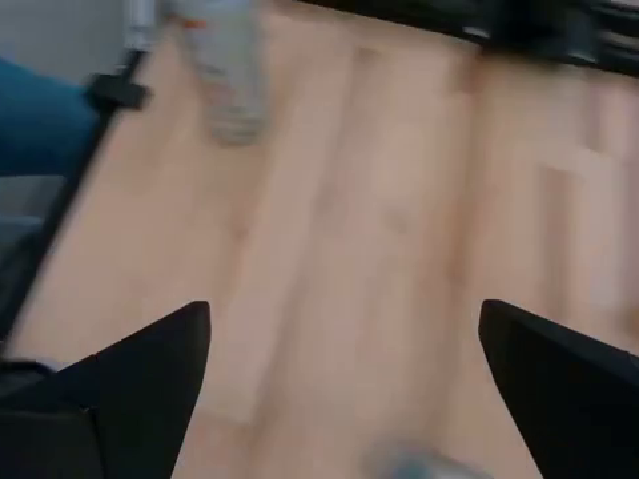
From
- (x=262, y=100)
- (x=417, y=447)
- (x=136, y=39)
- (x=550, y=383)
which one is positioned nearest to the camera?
(x=550, y=383)

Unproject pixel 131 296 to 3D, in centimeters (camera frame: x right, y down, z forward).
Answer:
(-14.9, 4.5, 33.6)

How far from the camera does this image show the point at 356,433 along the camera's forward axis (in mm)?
313

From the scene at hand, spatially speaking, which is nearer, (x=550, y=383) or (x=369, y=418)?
(x=550, y=383)

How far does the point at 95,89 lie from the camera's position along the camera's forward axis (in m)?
0.392

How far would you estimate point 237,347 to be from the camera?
1.076 ft

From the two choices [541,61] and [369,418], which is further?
[541,61]

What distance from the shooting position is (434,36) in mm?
448

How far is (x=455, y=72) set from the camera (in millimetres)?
433

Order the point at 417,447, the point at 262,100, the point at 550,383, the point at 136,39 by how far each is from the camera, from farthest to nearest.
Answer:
the point at 136,39 → the point at 262,100 → the point at 417,447 → the point at 550,383

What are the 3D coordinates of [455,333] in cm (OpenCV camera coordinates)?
(10.8, 7.5, 34.4)

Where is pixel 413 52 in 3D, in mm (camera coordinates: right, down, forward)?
(95, -190, 439)

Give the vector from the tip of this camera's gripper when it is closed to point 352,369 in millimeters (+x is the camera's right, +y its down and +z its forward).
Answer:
(17, 80, 219)

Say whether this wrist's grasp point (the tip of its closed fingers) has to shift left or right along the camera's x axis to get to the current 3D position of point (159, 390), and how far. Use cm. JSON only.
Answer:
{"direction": "left", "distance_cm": 3.7}

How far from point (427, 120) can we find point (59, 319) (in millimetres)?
361

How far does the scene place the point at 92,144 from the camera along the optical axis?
1.248ft

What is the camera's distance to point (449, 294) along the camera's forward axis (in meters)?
0.355

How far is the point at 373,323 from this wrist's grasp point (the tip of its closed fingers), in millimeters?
240

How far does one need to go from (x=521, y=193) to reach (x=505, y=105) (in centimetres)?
9.4

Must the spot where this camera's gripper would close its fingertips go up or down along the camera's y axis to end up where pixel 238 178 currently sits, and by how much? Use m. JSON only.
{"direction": "up", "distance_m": 0.072}

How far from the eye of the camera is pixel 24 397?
0.196ft

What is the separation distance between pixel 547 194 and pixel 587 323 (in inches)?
4.60

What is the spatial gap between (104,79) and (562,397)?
1.438ft

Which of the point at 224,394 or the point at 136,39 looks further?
the point at 136,39

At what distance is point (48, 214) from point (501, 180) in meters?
0.395

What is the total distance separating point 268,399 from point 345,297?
9.8 centimetres

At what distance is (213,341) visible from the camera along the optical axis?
1.077ft
